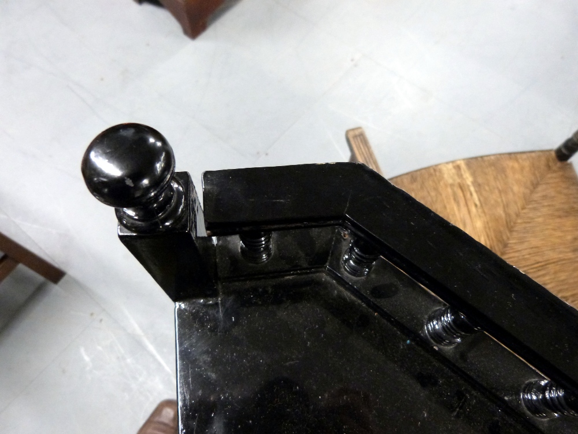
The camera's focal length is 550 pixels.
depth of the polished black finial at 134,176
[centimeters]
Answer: 23.8 cm.
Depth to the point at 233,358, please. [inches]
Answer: 13.3 in.
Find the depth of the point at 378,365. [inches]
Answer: 13.5 in.
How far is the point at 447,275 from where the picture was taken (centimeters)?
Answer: 27.5 cm.
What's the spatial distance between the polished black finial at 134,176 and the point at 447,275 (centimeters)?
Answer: 15.7 cm.
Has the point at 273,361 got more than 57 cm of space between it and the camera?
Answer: Nope.
